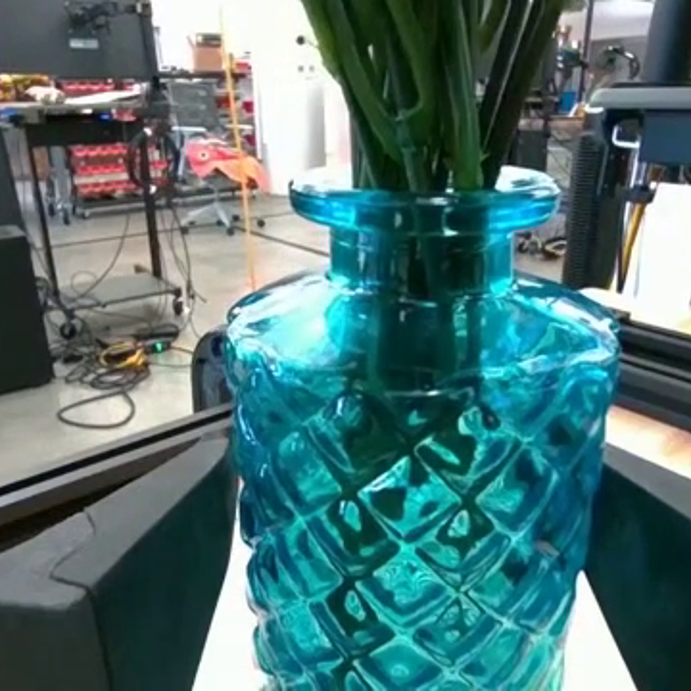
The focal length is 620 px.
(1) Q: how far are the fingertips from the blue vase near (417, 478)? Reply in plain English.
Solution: That's about 0.027m.
